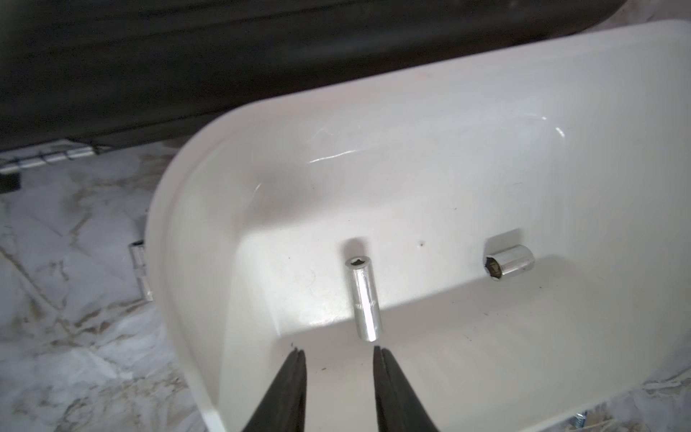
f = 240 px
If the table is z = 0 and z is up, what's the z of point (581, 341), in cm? 3.7 centimetres
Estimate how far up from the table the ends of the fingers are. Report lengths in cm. 6.3 centimetres
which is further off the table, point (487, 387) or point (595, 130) point (487, 387)
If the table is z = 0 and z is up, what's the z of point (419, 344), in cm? 0.0 centimetres
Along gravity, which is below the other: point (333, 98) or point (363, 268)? point (363, 268)
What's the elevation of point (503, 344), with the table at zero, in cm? 2.0 centimetres
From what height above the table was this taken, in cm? 14.3 centimetres
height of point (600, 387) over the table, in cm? 5.9 centimetres
